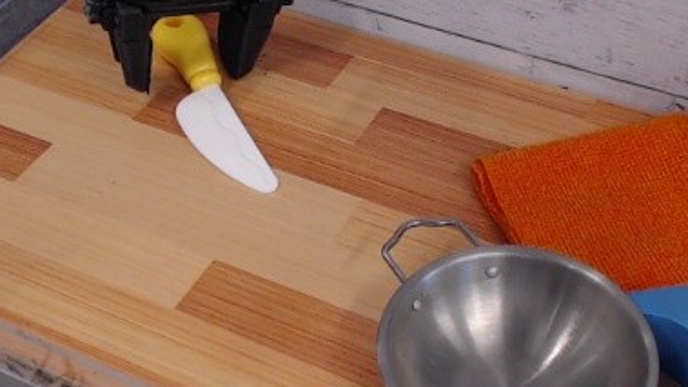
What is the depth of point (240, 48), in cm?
54.6
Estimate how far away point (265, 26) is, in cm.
53.4
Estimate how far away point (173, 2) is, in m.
0.51
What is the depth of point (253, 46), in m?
0.54
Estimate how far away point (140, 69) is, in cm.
52.2
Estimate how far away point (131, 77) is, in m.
0.52
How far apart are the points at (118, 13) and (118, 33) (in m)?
0.01
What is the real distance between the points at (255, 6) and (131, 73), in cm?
6.6
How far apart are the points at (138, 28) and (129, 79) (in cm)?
3.1
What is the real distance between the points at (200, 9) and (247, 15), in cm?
2.3
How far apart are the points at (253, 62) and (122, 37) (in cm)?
7.2
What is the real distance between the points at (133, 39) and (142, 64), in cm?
1.7
